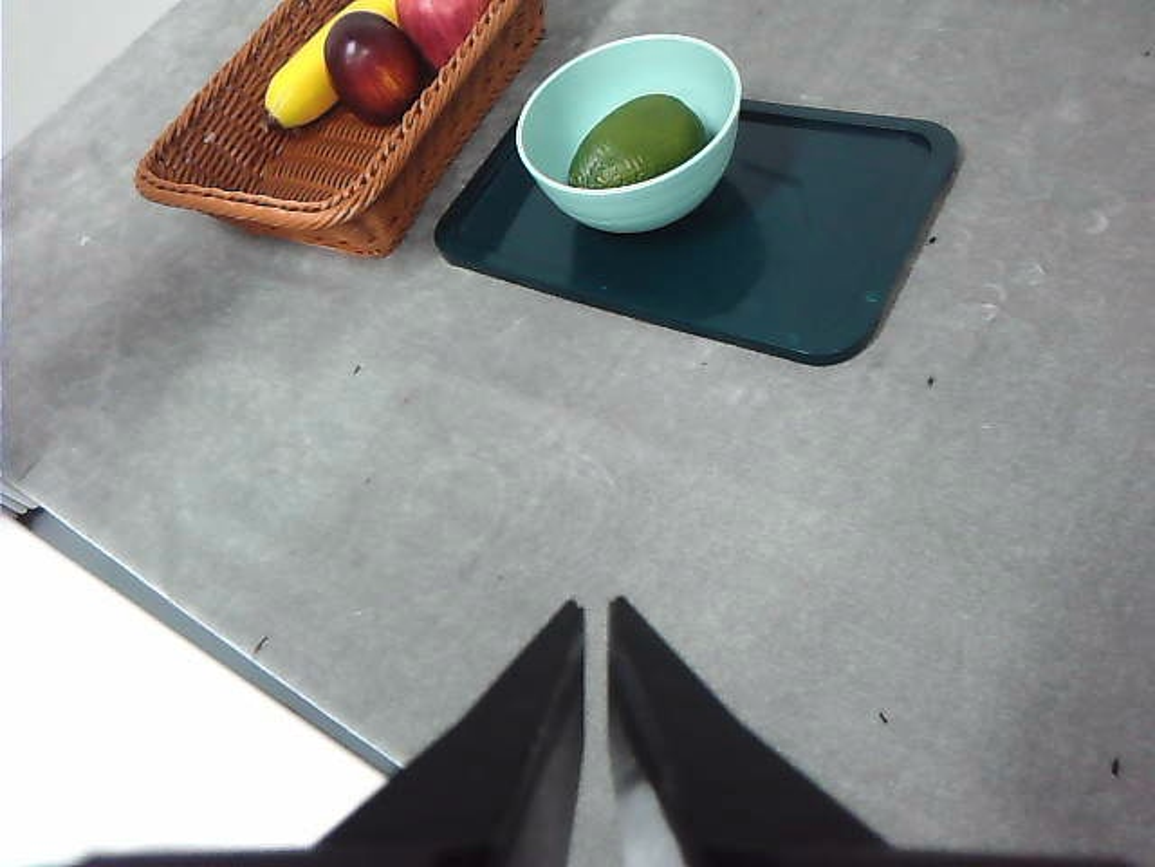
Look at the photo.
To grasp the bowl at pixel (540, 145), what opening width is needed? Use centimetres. About 11.5 cm, judging by the image.
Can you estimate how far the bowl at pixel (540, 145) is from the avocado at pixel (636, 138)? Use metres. Roughly 0.056 m.
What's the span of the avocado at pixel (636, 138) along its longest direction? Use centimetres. I'd say 7.2 cm.
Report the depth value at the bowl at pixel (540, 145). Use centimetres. Its depth is about 44.5 cm.
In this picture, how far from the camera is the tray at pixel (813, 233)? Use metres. It's 0.423 m away.
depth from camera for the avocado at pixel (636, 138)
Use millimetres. 423 mm.
